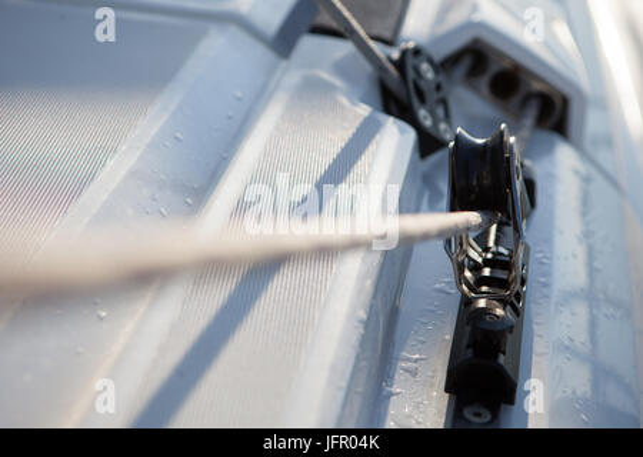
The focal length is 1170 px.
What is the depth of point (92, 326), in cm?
51.0
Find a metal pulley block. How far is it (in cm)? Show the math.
Pixel: (487, 270)
Edges: (485, 422), (502, 127)
Size in pixels = sqrt((502 - 485)**2 + (422 - 127)**2) = 295 px
Real size ~ 14.0 cm
Depth = focal length * real size / size in pixels = 1170 * 14.0 / 295 = 55.5 cm
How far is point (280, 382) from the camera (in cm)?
48.8
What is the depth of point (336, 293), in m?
0.526
